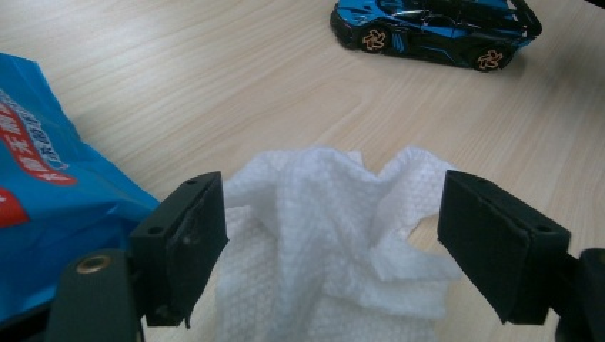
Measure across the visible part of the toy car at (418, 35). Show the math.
Real size ~ 14.4 cm
Opposite edges: (336, 35), (538, 35)
Size in pixels = 538 - 336 = 202 px
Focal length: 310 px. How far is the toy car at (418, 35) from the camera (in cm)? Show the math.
Depth = focal length * real size / size in pixels = 310 * 14.4 / 202 = 22.1 cm
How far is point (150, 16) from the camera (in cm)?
23.1
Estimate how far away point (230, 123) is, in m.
0.182
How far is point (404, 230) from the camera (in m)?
0.155
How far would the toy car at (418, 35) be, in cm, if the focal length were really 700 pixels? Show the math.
Depth = focal length * real size / size in pixels = 700 * 14.4 / 202 = 49.9 cm
